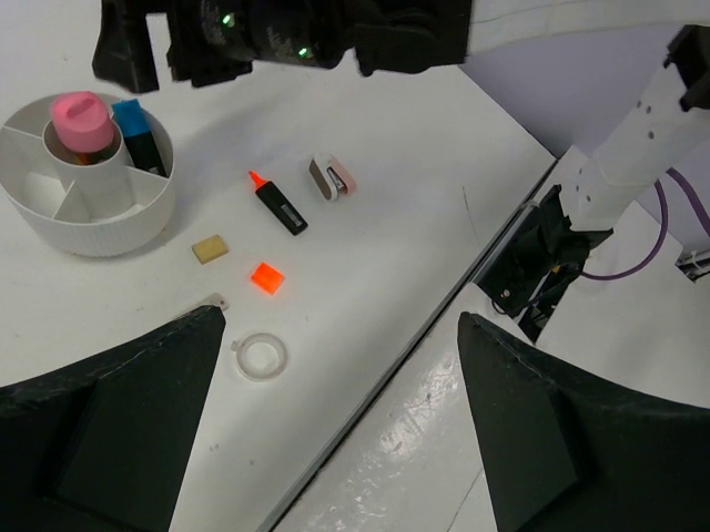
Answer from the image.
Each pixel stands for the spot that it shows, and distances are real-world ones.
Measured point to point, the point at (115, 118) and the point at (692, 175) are 83.2 cm apart.
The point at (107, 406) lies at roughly 8.3 cm from the camera.
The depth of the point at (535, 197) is 70.8 cm.
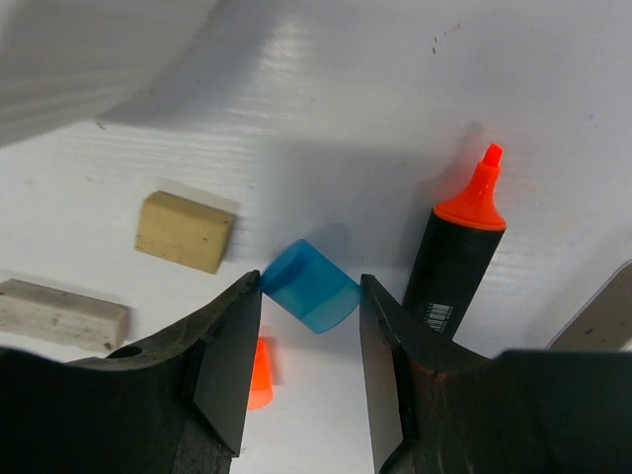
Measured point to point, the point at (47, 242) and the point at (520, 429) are 18.5 cm apart.
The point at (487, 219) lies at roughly 13.8 cm from the camera.
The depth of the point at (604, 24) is 12.2 cm.
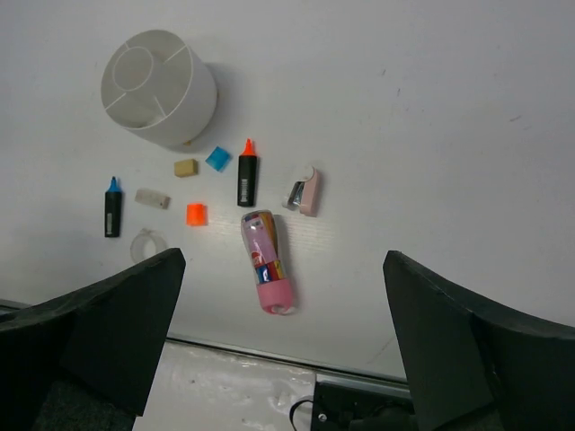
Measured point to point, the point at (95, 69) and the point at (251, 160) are 36.6 cm apart.
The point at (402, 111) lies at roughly 47.2 cm from the camera.
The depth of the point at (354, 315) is 45.0 cm.
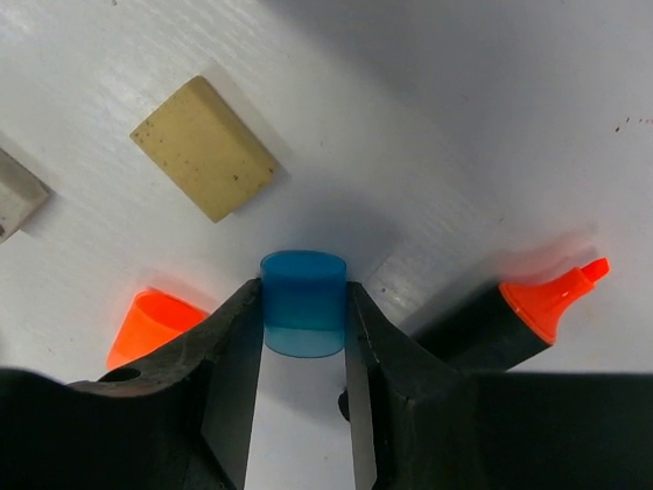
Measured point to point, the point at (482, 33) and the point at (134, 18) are 8.6 cm apart.
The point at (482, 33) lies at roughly 11.1 cm from the camera.
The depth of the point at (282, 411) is 18.2 cm.
